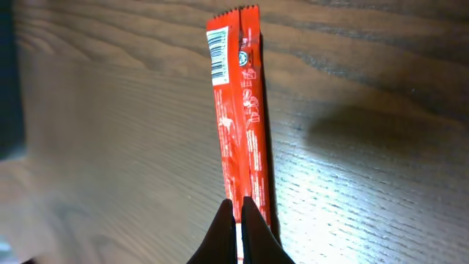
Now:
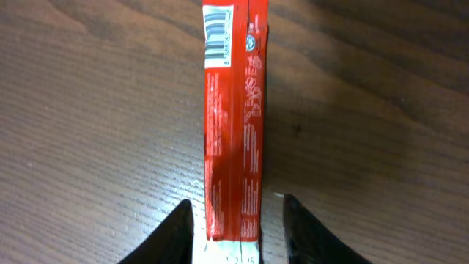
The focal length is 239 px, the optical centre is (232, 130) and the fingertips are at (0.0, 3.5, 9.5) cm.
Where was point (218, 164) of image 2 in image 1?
[230, 164]
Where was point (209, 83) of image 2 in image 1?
[216, 98]
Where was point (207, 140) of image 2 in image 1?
[221, 144]
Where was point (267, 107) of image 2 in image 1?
[269, 112]
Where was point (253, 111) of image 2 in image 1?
[252, 118]
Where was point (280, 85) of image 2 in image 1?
[278, 90]
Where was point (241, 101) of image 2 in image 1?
[241, 111]
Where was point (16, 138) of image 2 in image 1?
[124, 145]
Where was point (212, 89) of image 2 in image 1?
[219, 104]
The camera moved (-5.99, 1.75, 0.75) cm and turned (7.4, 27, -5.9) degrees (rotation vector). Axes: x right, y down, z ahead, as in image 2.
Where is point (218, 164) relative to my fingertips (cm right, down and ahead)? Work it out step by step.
Same point in image 1: (230, 164)
Lens distortion: small
With the camera's turn undone = (230, 164) rotated by (-7.4, -27, 5.9) degrees = (100, 197)
Shift in x = 100 - 218 = -118 px
Pixels from centre = 100 - 232 = -132 px
Depth = (focal length · move right - pixels from centre · move ahead) / shift = (239 · (-5.99) - (-132) · 0.75) / (-118) = (-1431.61 - (-99)) / (-118) = -1332.61 / (-118) = 11.3 cm
Right of the camera = (x - centre x) · depth / focal length = (218 - 232) · 11.3 / 239 = -0.7 cm
Down from the camera = (y - centre y) · depth / focal length = (164 - 130) · 11.3 / 239 = 1.6 cm
From the fingertips = (right, down, depth) - fingertips = (-0.7, 1.6, 11.3) - (0.0, 3.5, 9.5) = (-0.7, -1.9, 1.8) cm
Between the fingers? no
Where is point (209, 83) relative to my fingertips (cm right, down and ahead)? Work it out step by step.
Same point in image 1: (216, 98)
Lens distortion: small
With the camera's turn undone = (216, 98) rotated by (-7.4, -27, 5.9) degrees = (93, 119)
Shift in x = 93 - 209 = -116 px
Pixels from centre = 93 - 232 = -139 px
Depth = (focal length · move right - pixels from centre · move ahead) / shift = (239 · (-5.99) - (-139) · 0.75) / (-116) = (-1431.61 - (-104.25)) / (-116) = -1327.36 / (-116) = 11.4 cm
Right of the camera = (x - centre x) · depth / focal length = (209 - 232) · 11.4 / 239 = -1.1 cm
Down from the camera = (y - centre y) · depth / focal length = (83 - 130) · 11.4 / 239 = -2.2 cm
From the fingertips = (right, down, depth) - fingertips = (-1.1, -2.2, 11.4) - (0.0, 3.5, 9.5) = (-1.1, -5.7, 1.9) cm
Between the fingers? no
